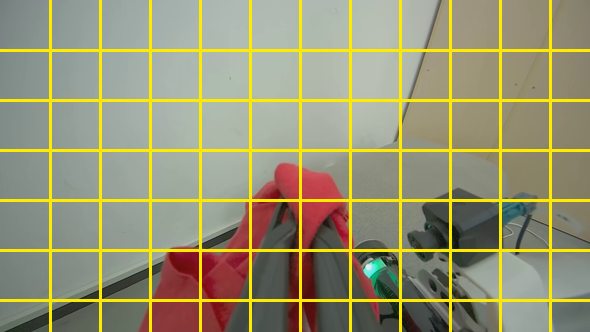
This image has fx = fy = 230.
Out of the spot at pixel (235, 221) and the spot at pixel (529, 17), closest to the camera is the spot at pixel (235, 221).
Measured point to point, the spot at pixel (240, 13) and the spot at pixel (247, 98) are 22.9 cm apart.
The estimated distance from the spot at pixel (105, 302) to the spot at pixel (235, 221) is 45.5 cm.
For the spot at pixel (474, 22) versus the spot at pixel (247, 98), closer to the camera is the spot at pixel (247, 98).
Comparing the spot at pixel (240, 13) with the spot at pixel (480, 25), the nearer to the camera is the spot at pixel (240, 13).
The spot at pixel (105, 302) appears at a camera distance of 63.8 cm.
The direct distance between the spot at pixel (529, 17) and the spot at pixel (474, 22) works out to 24.5 cm.
